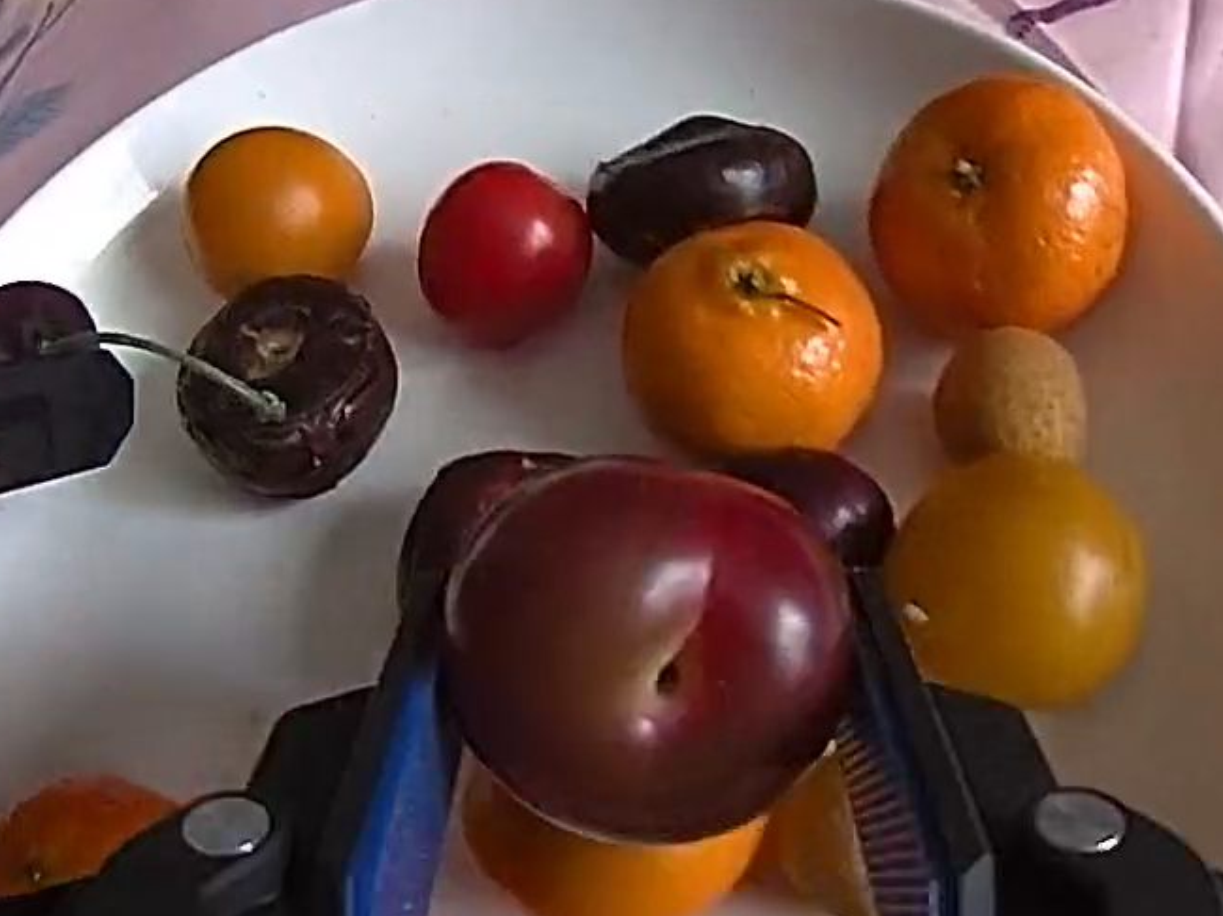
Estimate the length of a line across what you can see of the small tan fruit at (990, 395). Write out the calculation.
Actual span ≈ 2.4 cm
Opposite edges: (933, 396), (1084, 394)
Span in pixels = sqrt((1084 - 933)^2 + (396 - 394)^2) = 151 px
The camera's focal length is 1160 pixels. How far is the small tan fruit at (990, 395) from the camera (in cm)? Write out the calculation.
Depth = focal length * actual span / span in pixels = 1160 * 2.4 / 151 = 18.4 cm
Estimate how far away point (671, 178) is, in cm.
19.9
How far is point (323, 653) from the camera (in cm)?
18.2
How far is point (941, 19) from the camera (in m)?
0.220
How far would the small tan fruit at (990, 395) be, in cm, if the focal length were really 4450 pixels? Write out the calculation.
Depth = focal length * actual span / span in pixels = 4450 * 2.4 / 151 = 70.7 cm
